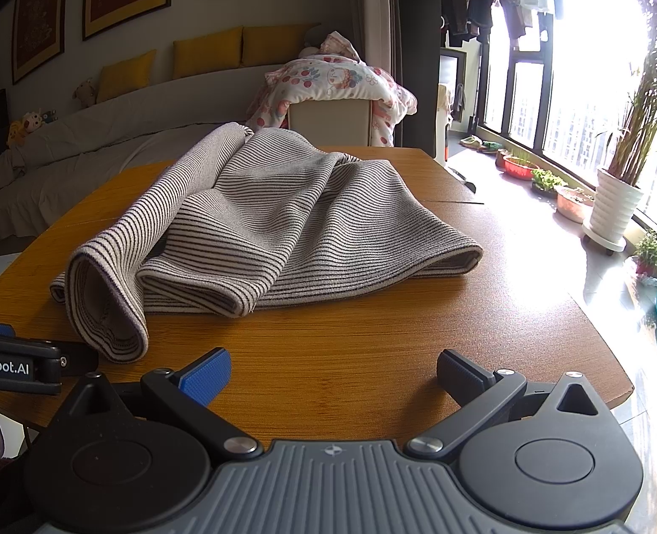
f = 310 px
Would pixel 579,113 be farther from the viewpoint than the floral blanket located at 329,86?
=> Yes.
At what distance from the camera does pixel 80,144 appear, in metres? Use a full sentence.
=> From where the picture was taken, pixel 80,144 is about 1.366 metres away.
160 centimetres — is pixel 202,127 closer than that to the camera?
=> Yes.
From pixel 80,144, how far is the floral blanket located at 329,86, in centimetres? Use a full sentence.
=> Going straight from pixel 80,144 to the floral blanket located at 329,86 covers 165.2 centimetres.
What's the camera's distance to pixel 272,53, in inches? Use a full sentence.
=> In this image, the depth of pixel 272,53 is roughly 51.2 inches.
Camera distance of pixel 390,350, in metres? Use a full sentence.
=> The depth of pixel 390,350 is 0.165 metres.
